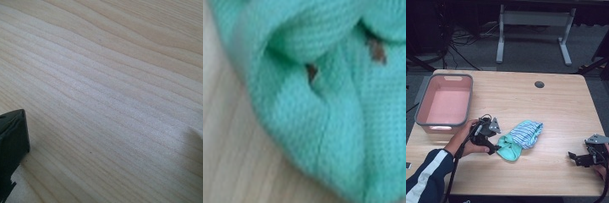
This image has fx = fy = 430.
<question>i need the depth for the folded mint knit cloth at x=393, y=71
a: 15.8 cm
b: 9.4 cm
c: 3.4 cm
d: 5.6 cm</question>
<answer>a: 15.8 cm</answer>
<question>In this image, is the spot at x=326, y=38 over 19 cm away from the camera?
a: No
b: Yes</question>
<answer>a: No</answer>
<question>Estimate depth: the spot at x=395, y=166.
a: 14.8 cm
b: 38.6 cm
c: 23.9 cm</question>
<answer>a: 14.8 cm</answer>
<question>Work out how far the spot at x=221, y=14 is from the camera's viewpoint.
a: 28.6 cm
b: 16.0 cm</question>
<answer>b: 16.0 cm</answer>
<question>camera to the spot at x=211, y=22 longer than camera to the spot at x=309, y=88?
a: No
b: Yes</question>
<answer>b: Yes</answer>
